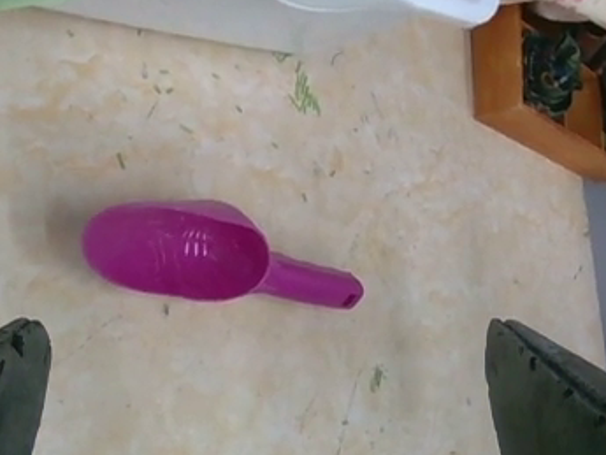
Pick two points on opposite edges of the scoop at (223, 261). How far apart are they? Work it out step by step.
Physical size ≈ 5.3 cm
Edge pixels: (221, 300), (226, 205)
Size in pixels = √((226 - 221)² + (300 - 205)²) = 95 px
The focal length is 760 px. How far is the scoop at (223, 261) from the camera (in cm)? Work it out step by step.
Depth = focal length × physical size / size in pixels = 760 × 5.3 / 95 = 42.4 cm
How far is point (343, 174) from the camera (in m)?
0.58
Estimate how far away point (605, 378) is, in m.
0.11
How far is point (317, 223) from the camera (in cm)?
54.9
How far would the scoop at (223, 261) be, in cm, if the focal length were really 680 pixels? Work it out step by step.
Depth = focal length × physical size / size in pixels = 680 × 5.3 / 95 = 37.9 cm
